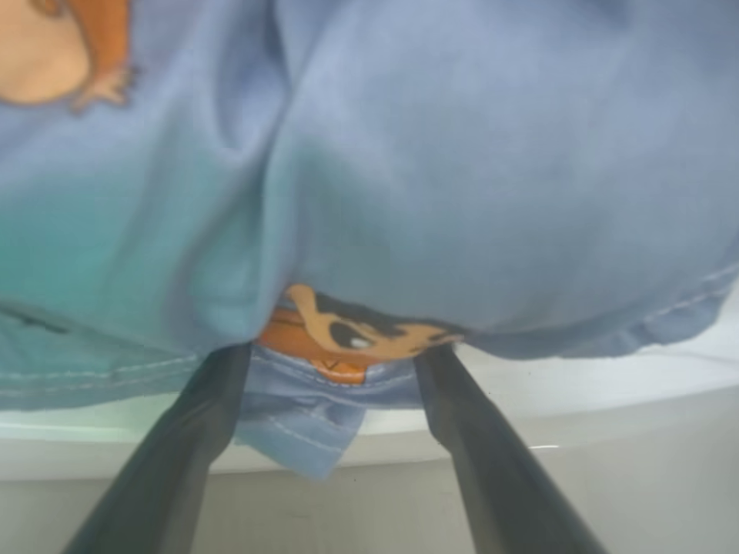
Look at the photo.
Now find how far the surface at (671, 535) is from the surface at (225, 517). Around 48.3 cm.
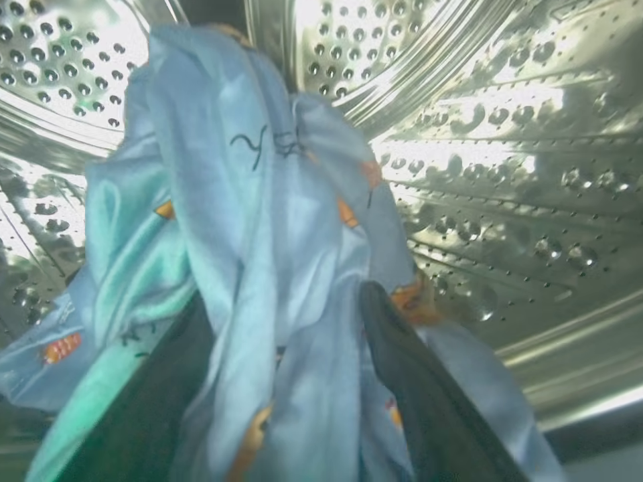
Now find how far the surface at (486, 58) is from the surface at (434, 110). Around 4.7 cm.
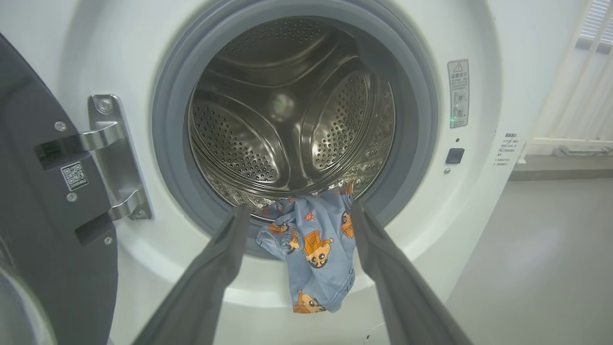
Now find how far the surface at (188, 157) is from the surface at (478, 126). Around 36.9 cm.
